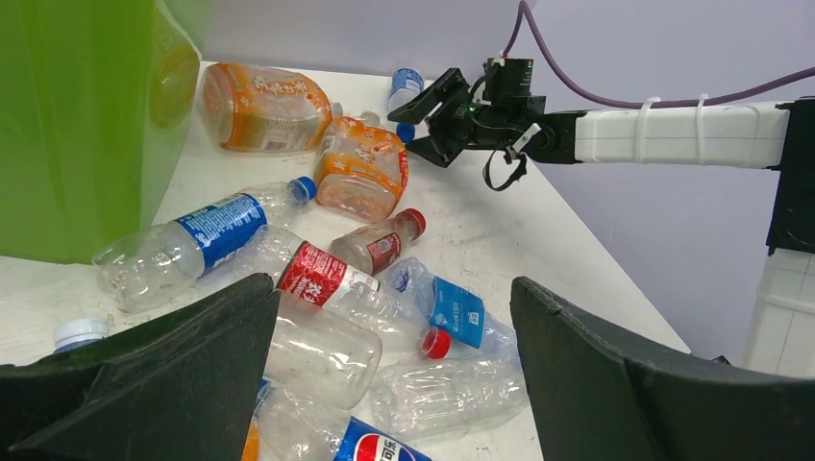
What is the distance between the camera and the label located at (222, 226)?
about 38.1 cm
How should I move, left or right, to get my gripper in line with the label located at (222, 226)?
left
